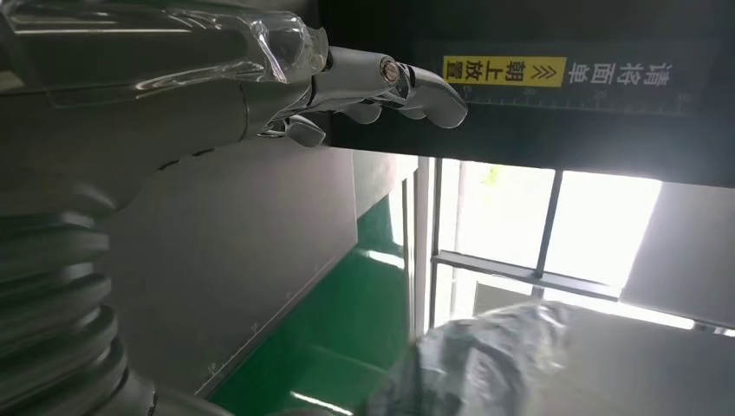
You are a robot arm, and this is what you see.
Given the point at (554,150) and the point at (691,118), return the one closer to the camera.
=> point at (691,118)
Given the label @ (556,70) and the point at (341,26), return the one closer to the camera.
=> label @ (556,70)
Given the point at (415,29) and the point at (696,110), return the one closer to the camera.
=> point at (696,110)
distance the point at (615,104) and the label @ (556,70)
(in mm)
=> 51
